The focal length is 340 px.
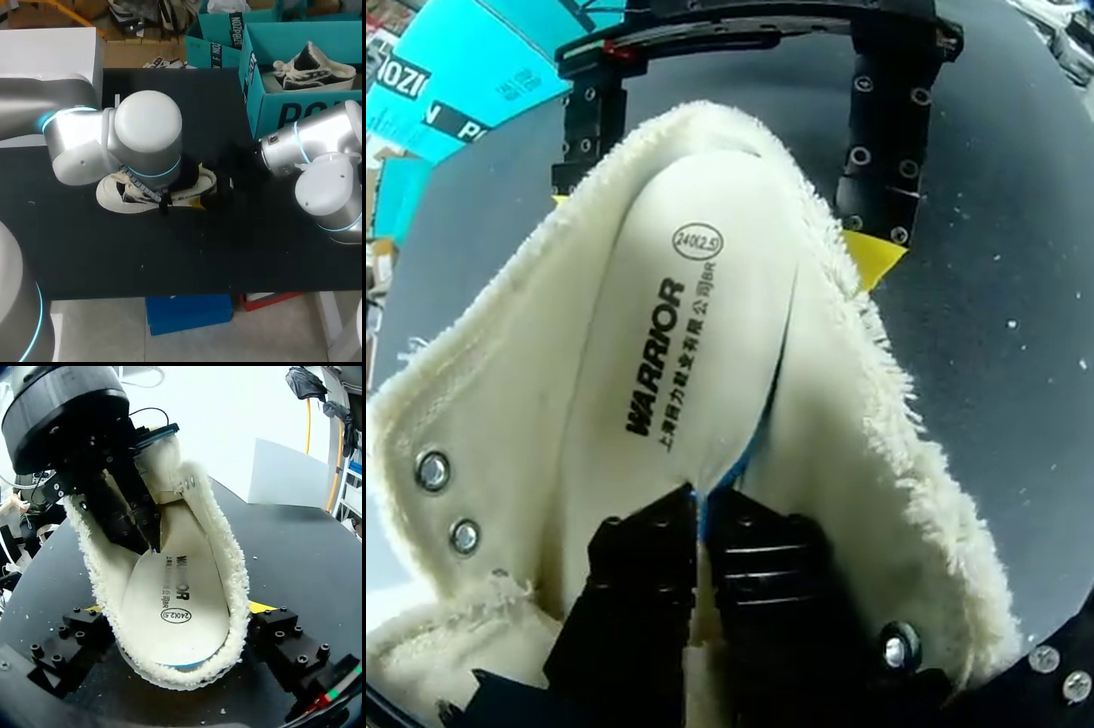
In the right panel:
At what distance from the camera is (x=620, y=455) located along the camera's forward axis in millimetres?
110

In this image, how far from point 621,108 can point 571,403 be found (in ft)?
0.367

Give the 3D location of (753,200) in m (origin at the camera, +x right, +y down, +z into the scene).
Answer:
(0.008, -0.052, 0.100)

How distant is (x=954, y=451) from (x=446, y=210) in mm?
397

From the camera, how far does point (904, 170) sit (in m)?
0.067

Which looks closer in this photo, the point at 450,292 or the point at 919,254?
the point at 919,254

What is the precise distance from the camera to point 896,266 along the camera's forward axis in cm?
11.0

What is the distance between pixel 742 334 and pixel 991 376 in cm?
9.3

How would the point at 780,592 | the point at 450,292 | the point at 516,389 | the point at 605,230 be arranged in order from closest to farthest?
1. the point at 780,592
2. the point at 516,389
3. the point at 605,230
4. the point at 450,292

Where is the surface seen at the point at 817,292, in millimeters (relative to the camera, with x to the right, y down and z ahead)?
(23, -19, 87)

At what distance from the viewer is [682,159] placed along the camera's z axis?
4.14 inches

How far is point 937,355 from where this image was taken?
0.104 metres

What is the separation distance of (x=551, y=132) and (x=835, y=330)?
0.230 m

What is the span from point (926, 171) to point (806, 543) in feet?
0.469

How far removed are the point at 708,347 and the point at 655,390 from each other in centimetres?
2.3

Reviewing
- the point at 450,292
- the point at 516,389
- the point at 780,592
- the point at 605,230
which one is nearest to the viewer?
the point at 780,592

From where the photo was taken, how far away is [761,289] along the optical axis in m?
0.101

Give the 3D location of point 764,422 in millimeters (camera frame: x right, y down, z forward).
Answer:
(11, 18, 104)

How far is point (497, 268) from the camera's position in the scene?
168mm

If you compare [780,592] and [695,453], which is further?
[695,453]

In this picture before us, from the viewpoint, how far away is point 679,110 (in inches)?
3.33

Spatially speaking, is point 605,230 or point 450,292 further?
point 450,292

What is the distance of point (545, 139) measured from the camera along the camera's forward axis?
6.79 inches
